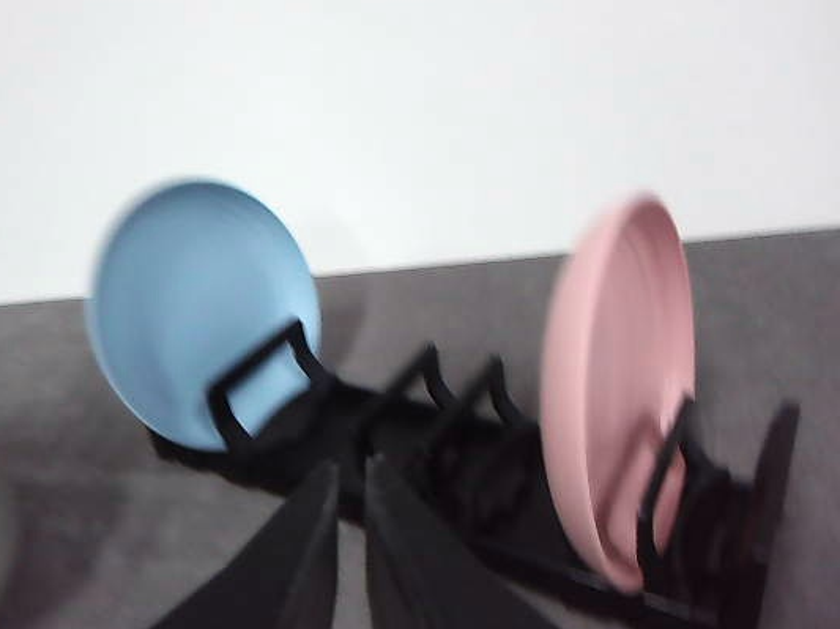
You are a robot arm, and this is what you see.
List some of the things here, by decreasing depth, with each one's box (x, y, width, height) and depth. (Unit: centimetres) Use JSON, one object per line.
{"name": "blue plate", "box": [87, 181, 235, 270], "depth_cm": 53.7}
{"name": "pink plate", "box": [541, 195, 154, 398], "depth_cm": 41.5}

